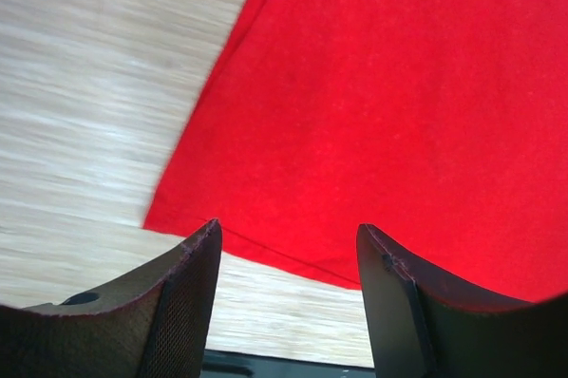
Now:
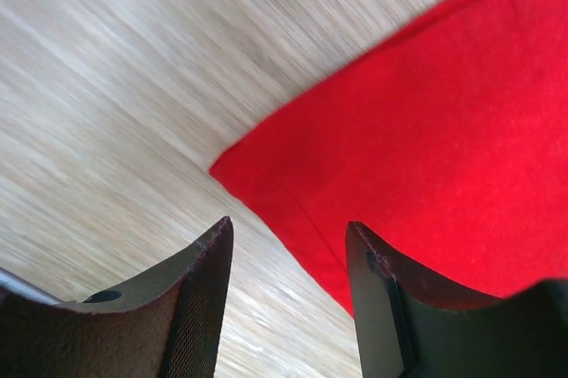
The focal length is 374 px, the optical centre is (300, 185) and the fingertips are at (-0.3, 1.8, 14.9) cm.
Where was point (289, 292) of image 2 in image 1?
[237, 273]
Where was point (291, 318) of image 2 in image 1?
[249, 288]
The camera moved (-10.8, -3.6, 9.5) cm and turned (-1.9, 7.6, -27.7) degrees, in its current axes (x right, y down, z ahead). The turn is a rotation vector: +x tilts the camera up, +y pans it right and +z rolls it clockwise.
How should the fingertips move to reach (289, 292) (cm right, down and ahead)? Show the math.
Match in image 1: (237, 273)
Lens distortion: small
Without the rotation = (237, 273) rotated by (1.9, -7.6, 27.7) degrees = (155, 211)
Shift in x = 155 - 289 = -134 px
Pixels from centre = 155 - 300 = -145 px
Depth = (focal length · move right - pixels from centre · move ahead) / shift = (374 · (-10.8) - (-145) · 9.5) / (-134) = (-4039.2 - (-1377.5)) / (-134) = -2661.7 / (-134) = 19.9 cm
Right of the camera = (x - centre x) · depth / focal length = (289 - 300) · 19.9 / 374 = -0.6 cm
Down from the camera = (y - centre y) · depth / focal length = (292 - 185) · 19.9 / 374 = 5.7 cm
From the fingertips = (right, down, depth) - fingertips = (-0.6, 5.7, 19.9) - (-0.3, 1.8, 14.9) = (-0.3, 3.9, 5.0) cm
If I closed now, would that point be between the fingertips? no
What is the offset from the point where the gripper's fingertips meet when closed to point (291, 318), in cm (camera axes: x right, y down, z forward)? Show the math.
Match in image 1: (249, 288)
Lens distortion: small
Without the rotation = (249, 288) rotated by (1.9, -7.6, 27.7) degrees = (159, 230)
Shift in x = 159 - 291 = -132 px
Pixels from centre = 159 - 300 = -141 px
Depth = (focal length · move right - pixels from centre · move ahead) / shift = (374 · (-10.8) - (-141) · 9.5) / (-132) = (-4039.2 - (-1339.5)) / (-132) = -2699.7 / (-132) = 20.5 cm
Right of the camera = (x - centre x) · depth / focal length = (291 - 300) · 20.5 / 374 = -0.5 cm
Down from the camera = (y - centre y) · depth / focal length = (318 - 185) · 20.5 / 374 = 7.3 cm
From the fingertips = (right, down, depth) - fingertips = (-0.5, 7.3, 20.5) - (-0.3, 1.8, 14.9) = (-0.2, 5.5, 5.6) cm
If I closed now, would that point be between the fingertips? no
